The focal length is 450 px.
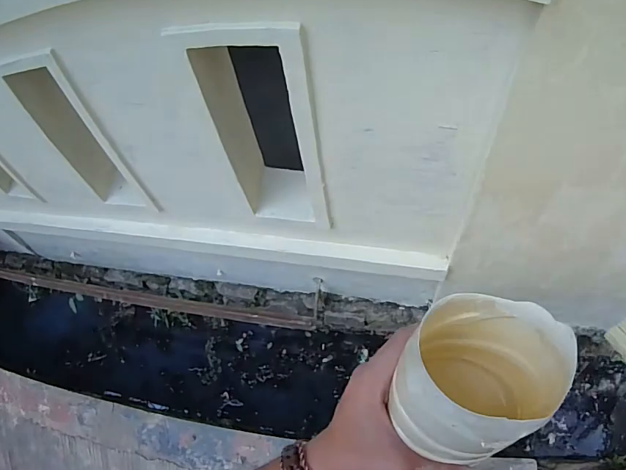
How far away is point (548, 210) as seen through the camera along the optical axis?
76.0cm

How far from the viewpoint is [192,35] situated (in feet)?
1.866

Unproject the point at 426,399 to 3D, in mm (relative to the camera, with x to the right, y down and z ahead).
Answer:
(54, 81, 207)

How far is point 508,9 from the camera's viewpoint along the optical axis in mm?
424

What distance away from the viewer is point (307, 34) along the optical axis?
55.5 cm

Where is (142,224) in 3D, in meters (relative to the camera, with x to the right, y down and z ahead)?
(-0.467, -0.037, 1.168)

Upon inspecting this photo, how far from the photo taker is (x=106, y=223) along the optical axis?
1218mm

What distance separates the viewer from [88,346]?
68.16 inches

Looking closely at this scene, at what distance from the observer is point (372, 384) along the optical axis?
278 millimetres

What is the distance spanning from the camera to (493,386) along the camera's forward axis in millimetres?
288

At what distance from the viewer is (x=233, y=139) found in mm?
861
